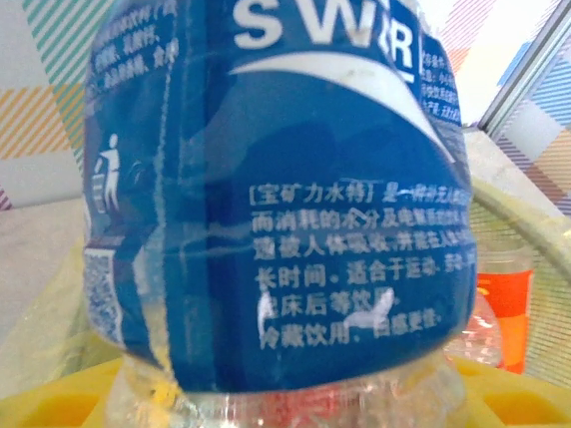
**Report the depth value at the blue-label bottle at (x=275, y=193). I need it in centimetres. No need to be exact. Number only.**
6

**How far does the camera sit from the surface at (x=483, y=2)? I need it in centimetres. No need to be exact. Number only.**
58

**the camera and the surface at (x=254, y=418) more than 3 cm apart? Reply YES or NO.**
YES

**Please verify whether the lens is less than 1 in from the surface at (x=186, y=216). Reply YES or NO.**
NO

